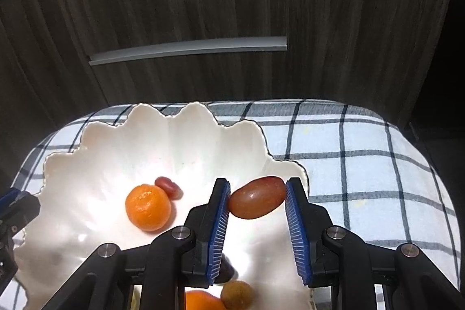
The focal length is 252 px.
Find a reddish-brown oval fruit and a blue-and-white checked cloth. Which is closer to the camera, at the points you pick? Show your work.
Reddish-brown oval fruit: pixel (257, 198), depth ≈ 11.3 cm
Blue-and-white checked cloth: pixel (368, 163), depth ≈ 25.7 cm
Compare the depths: 11.3 < 25.7
Answer: reddish-brown oval fruit
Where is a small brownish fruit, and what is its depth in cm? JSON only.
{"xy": [236, 296], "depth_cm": 15.1}
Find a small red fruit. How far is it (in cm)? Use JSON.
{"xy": [168, 187], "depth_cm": 23.1}
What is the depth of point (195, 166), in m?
0.25
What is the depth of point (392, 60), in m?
0.60
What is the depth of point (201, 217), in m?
0.09
